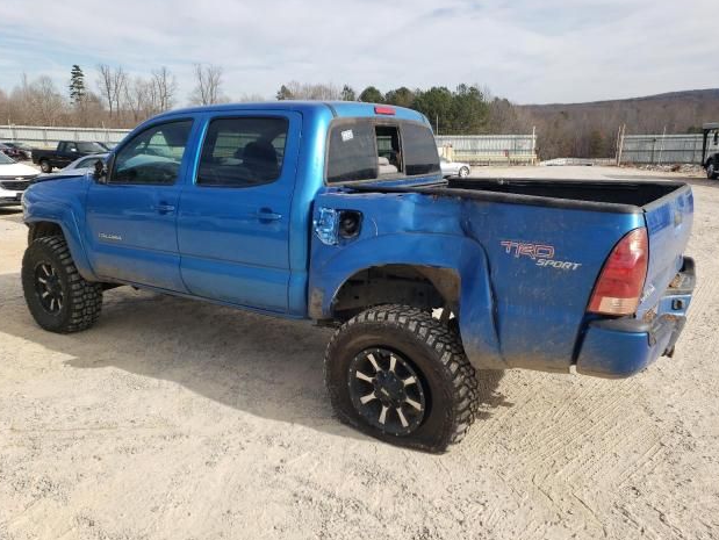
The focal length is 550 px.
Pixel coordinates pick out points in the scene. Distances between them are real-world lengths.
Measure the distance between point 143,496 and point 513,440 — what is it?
6.80 feet

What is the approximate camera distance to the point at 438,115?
2271 inches

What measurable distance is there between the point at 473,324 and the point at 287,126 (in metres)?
1.76

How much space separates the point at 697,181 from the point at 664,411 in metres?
24.1

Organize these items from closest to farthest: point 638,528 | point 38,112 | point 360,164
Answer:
point 638,528 < point 360,164 < point 38,112

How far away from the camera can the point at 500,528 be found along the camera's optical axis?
2.55 meters

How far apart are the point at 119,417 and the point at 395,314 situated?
1.92 meters

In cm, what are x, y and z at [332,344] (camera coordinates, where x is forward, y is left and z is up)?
(334, 16, -45)

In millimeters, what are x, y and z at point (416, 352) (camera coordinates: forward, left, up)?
(3017, -312, -452)

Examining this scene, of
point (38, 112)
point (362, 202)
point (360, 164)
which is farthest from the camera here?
point (38, 112)

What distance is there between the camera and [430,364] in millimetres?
2990

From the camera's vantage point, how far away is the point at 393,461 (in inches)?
121

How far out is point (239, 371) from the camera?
4283 mm

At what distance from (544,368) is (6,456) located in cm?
300

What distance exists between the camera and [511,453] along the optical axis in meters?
3.15

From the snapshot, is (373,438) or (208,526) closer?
(208,526)

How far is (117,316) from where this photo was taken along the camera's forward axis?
5581 millimetres

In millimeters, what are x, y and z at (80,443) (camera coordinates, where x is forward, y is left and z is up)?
(3236, 1640, -1018)

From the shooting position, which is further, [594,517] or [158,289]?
[158,289]

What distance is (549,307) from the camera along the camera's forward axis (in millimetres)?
2658

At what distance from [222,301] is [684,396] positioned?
3.30 metres

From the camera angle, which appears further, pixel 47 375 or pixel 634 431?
pixel 47 375

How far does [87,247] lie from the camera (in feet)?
15.4
